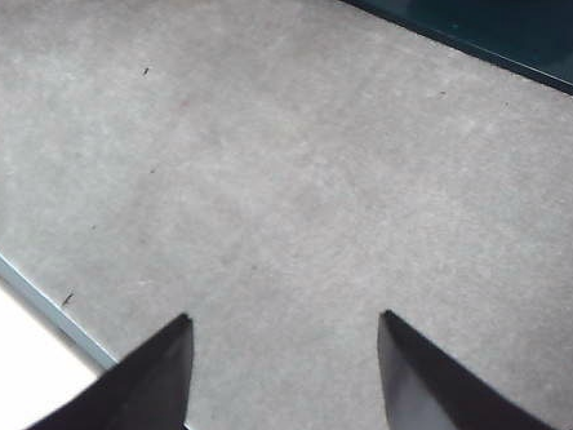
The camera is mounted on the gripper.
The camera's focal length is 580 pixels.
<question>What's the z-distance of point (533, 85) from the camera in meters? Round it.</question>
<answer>Approximately 0.31 metres.</answer>
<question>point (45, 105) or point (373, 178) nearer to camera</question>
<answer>Point (373, 178).</answer>
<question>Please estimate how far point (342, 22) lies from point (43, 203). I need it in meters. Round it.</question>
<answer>Approximately 0.22 metres.</answer>
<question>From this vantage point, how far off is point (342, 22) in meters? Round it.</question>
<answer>Approximately 0.36 metres.</answer>
